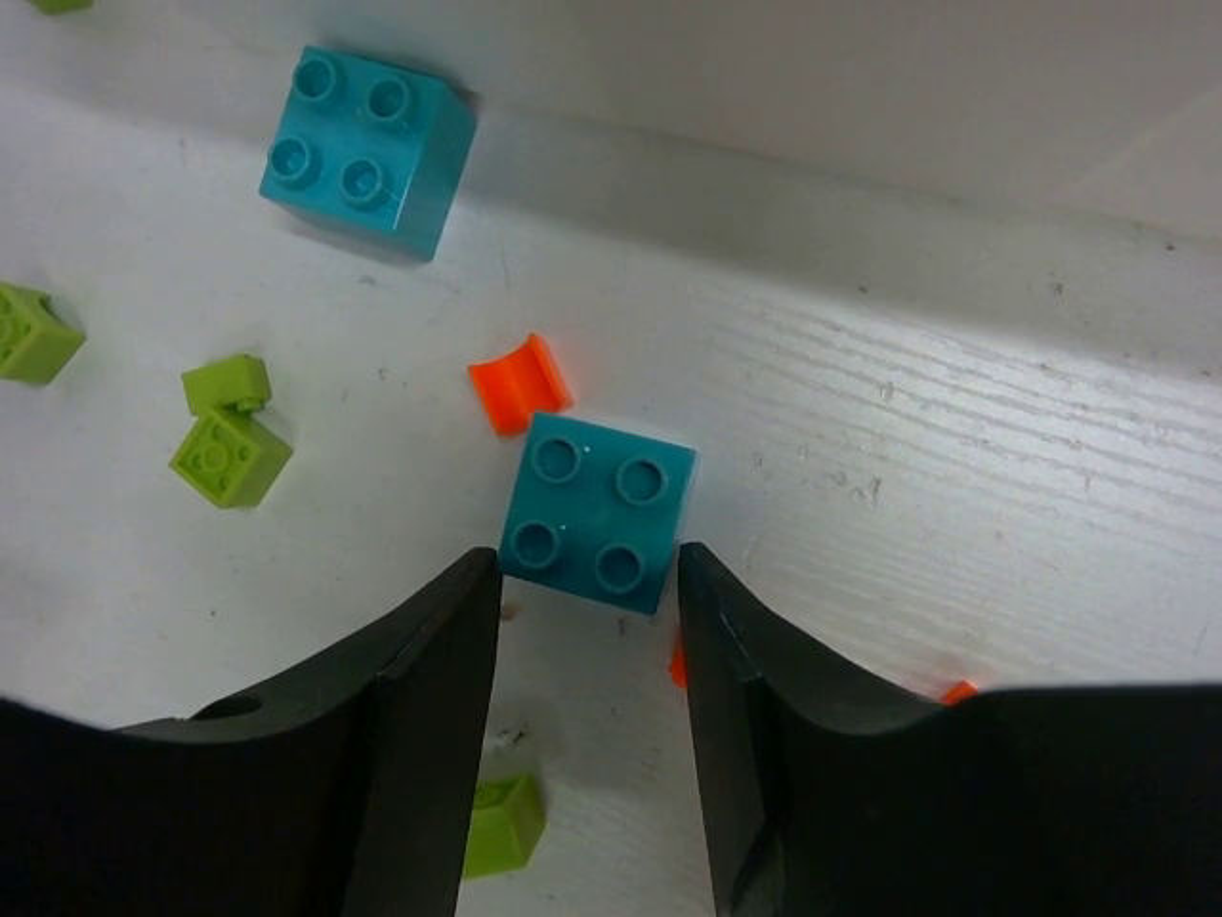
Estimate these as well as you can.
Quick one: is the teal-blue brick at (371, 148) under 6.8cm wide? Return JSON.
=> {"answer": true}
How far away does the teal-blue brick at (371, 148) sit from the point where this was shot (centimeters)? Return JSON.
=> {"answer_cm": 14.6}
